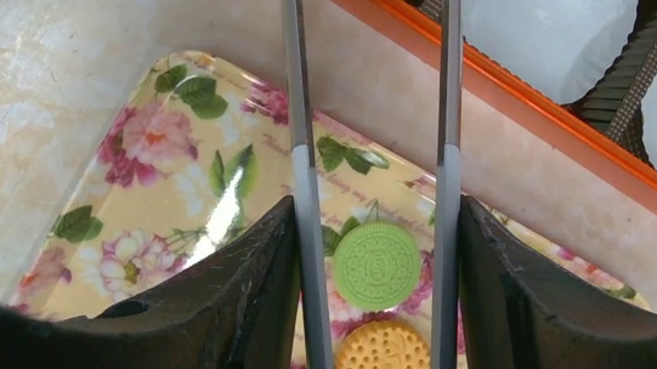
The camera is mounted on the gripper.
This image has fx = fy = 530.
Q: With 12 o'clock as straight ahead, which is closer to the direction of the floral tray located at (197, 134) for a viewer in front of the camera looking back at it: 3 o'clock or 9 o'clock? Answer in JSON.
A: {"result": "3 o'clock"}
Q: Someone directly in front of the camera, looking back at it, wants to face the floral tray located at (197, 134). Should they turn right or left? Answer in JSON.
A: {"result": "right"}
